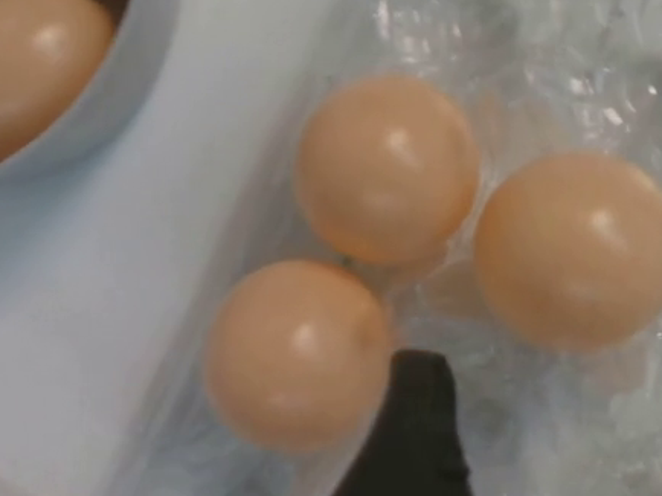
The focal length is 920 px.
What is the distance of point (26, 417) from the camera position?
0.774ft

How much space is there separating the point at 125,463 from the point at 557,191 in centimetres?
12.5

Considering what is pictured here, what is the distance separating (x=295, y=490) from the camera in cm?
21.6

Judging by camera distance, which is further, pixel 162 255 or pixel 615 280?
pixel 162 255

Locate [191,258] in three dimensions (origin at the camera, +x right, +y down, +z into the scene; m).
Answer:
(-0.035, 0.003, 0.230)

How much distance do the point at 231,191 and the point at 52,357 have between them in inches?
2.44

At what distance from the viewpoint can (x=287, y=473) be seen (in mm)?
217

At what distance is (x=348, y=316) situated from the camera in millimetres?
183

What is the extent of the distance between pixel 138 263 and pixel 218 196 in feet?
0.088

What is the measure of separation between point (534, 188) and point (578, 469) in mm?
66

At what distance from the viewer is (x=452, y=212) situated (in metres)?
0.185

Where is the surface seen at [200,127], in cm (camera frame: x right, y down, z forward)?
(-3.3, -3.1, 23.4)

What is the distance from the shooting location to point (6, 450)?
236 mm

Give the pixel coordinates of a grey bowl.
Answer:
(154, 19)

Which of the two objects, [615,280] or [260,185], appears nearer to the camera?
[615,280]

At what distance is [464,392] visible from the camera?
208 millimetres

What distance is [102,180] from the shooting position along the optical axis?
0.239 m
